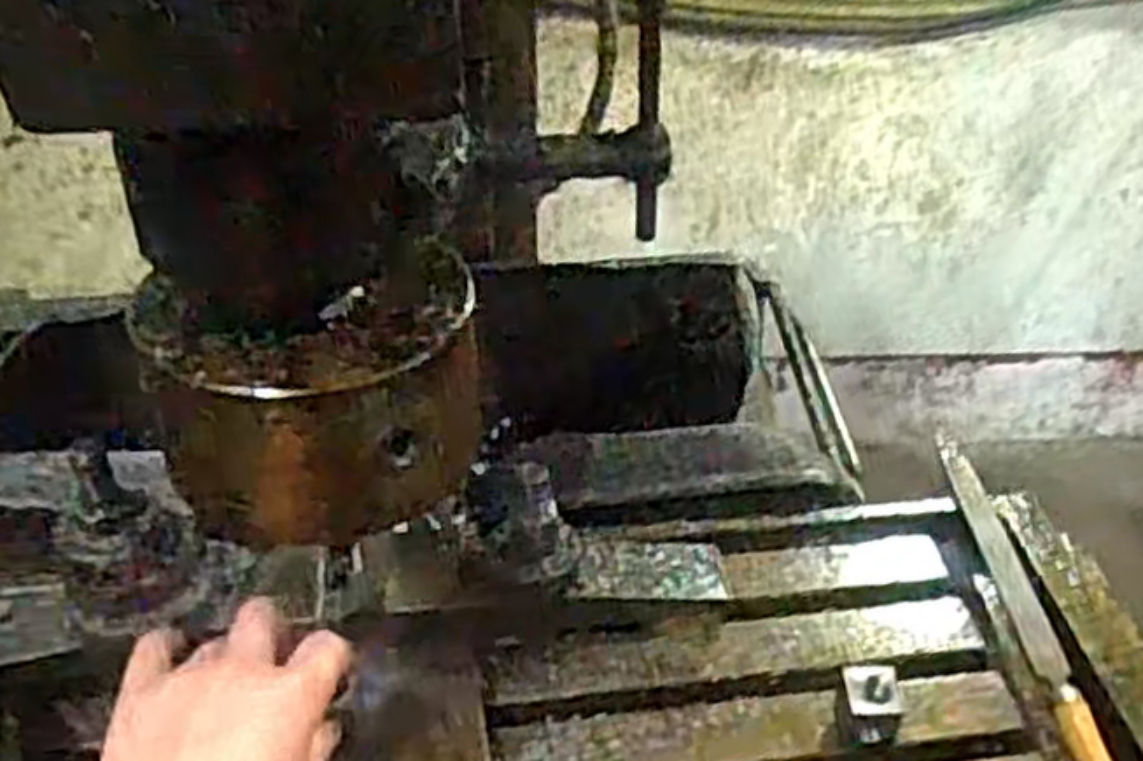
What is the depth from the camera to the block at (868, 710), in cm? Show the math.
Edges: (872, 664), (872, 746)
Actual span parallel to the image plane ≈ 4.0 cm
Apparent span = 746 − 664 = 82 px
Focal length ≈ 1200 px
Depth = focal length × actual span / apparent span = 1200 × 4.0 / 82 = 58.5 cm
